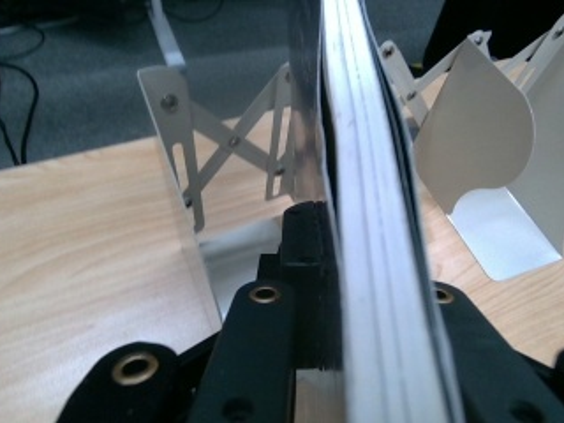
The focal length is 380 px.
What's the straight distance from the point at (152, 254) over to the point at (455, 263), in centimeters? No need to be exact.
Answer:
27 centimeters
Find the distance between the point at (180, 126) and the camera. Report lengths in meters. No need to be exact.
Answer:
0.22 meters
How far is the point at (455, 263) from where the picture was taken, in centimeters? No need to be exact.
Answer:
34 centimeters
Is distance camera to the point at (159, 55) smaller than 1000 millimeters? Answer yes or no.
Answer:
no
